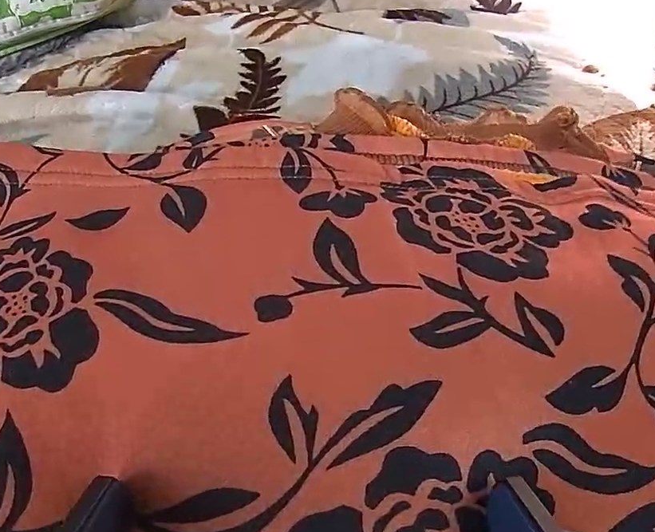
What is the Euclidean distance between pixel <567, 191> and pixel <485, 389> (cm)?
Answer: 13
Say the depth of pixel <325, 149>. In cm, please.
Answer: 22
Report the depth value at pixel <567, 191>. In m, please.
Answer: 0.21
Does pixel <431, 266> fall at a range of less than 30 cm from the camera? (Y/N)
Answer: Y
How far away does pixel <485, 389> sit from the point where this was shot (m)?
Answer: 0.12
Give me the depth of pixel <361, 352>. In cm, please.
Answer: 13
